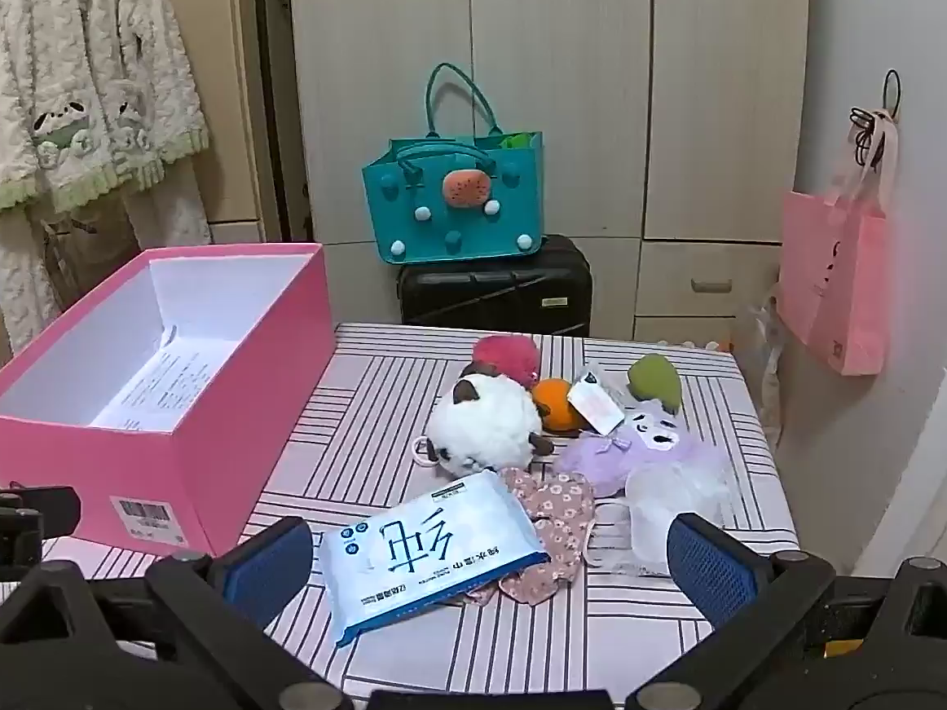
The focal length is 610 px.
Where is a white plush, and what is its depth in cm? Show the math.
Pixel: (490, 430)
Edges: (426, 429), (539, 416)
Span in pixels = √((539 - 426)² + (429 - 416)²) = 114 px
Physical span ≈ 7.4 cm
Depth = focal length × physical span / span in pixels = 610 × 7.4 / 114 = 39.6 cm
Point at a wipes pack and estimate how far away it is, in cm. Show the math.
Pixel: (467, 533)
Edges: (327, 591), (522, 509)
Span in pixels = √((522 - 327)² + (591 - 509)²) = 212 px
Physical span ≈ 12.0 cm
Depth = focal length × physical span / span in pixels = 610 × 12.0 / 212 = 34.5 cm
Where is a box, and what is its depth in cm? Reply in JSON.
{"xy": [160, 400], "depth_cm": 48.3}
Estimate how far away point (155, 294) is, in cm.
54.4
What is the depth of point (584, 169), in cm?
114.5
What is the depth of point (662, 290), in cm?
129.3
